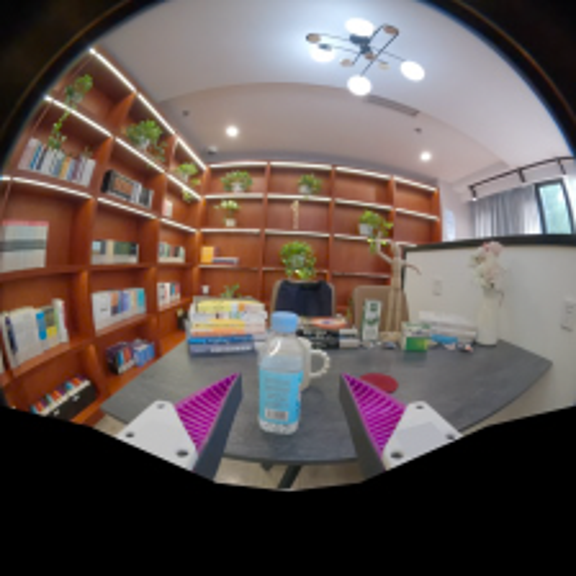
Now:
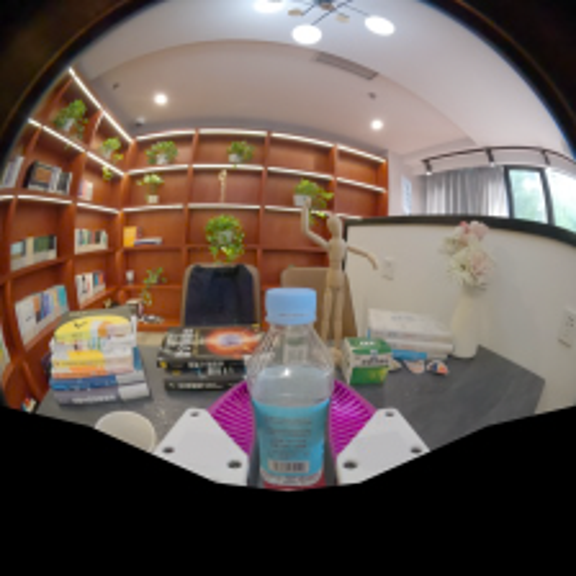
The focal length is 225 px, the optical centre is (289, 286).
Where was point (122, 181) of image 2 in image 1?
[199, 204]
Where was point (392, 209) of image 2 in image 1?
[444, 235]
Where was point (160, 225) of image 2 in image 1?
[237, 246]
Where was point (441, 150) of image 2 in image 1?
[482, 175]
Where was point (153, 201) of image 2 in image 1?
[230, 225]
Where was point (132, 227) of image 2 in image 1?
[209, 246]
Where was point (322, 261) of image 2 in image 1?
[385, 282]
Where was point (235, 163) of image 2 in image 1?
[305, 194]
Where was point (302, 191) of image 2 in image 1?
[366, 221]
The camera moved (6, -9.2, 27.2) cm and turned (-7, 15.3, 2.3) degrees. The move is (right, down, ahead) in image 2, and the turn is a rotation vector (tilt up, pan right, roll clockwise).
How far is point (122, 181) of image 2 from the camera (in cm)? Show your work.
Match in image 1: (199, 204)
Lens distortion: too large to triangulate
Depth by eye ≈ 172.8 cm
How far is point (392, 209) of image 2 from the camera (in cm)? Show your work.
Match in image 1: (444, 235)
Lens distortion: too large to triangulate
Depth by eye ≈ 251.6 cm
